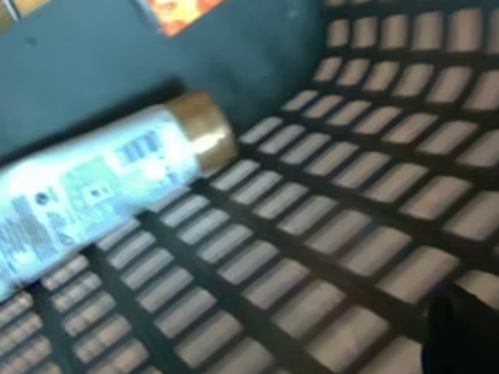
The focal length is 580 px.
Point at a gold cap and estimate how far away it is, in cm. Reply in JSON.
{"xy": [196, 110], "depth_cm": 32.9}
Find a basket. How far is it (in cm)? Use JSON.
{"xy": [466, 67], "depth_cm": 28.7}
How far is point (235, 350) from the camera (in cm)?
22.0
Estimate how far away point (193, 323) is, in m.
0.242
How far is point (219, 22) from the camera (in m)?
0.369
